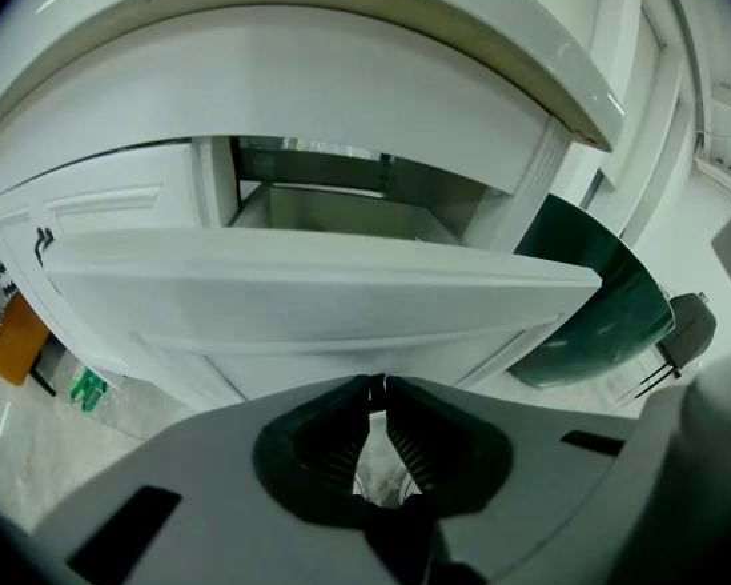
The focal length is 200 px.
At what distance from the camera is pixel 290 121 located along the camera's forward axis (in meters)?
0.11

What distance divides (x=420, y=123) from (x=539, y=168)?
14.1cm

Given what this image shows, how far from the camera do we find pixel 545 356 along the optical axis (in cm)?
61.9

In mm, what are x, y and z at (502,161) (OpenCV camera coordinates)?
(124, -117, 137)

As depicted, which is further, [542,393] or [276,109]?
[542,393]

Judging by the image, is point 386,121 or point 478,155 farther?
point 478,155

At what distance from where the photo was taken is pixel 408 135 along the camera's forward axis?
12.1 cm

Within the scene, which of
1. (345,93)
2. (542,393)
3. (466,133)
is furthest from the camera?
(542,393)

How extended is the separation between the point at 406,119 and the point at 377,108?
0.02 meters

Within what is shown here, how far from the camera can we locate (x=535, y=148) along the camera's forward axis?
12.5 centimetres

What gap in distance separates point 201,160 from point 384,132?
0.16 metres

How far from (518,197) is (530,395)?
0.99 m

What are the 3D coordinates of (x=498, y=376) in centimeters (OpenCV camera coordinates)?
(58.6, 38.3, 76.2)

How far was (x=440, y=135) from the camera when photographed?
121 mm

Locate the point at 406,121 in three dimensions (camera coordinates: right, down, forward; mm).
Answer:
(28, -121, 113)

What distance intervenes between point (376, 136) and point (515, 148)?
128 millimetres

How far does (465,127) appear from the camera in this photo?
0.379 feet

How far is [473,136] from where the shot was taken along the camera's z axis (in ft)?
0.40

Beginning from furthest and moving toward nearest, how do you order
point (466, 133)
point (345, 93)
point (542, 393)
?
point (542, 393), point (466, 133), point (345, 93)

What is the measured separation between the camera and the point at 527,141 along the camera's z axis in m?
0.12

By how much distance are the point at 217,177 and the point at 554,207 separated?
2.036 ft

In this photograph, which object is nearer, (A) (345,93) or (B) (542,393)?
(A) (345,93)

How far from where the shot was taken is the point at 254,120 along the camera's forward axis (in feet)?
0.33
